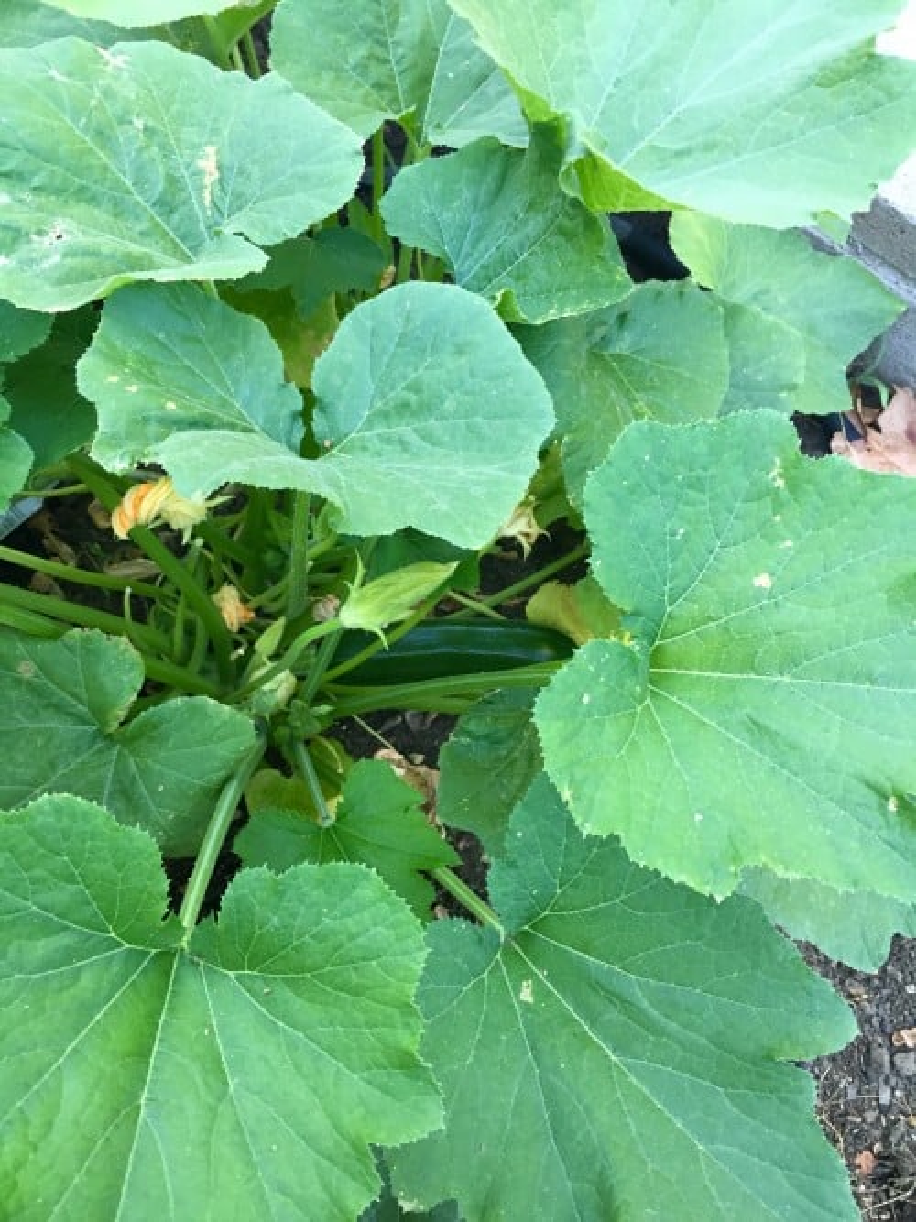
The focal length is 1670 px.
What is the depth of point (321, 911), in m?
0.918
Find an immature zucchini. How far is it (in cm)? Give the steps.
Pixel: (453, 651)
Edge pixels: (334, 662), (568, 640)
Span in the image = sqrt((568 - 334)**2 + (662 - 640)**2) = 235 px
Real span ~ 18.9 cm
Depth = focal length * real span / span in the image = 1670 * 18.9 / 235 = 134.3 cm
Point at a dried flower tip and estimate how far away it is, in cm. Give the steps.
Pixel: (158, 508)
Edge pixels: (112, 513), (217, 502)
Span in the image = sqrt((217 - 112)**2 + (513 - 502)**2) = 106 px
Real span ~ 7.0 cm
Depth = focal length * real span / span in the image = 1670 * 7.0 / 106 = 110.3 cm
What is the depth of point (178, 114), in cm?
101.4
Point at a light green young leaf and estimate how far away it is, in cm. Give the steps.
Pixel: (361, 420)
Edge pixels: (79, 372), (545, 435)
Span in the image = sqrt((545 - 79)**2 + (435 - 372)**2) = 470 px
Real span ~ 27.3 cm
Depth = focal length * real span / span in the image = 1670 * 27.3 / 470 = 97.0 cm
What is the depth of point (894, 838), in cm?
95.6
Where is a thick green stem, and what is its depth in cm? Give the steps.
Pixel: (217, 838)
Edge pixels: (184, 944), (259, 735)
Span in the image = sqrt((259 - 184)**2 + (944 - 735)**2) = 222 px
Real span ~ 14.2 cm
Depth = focal length * real span / span in the image = 1670 * 14.2 / 222 = 106.8 cm
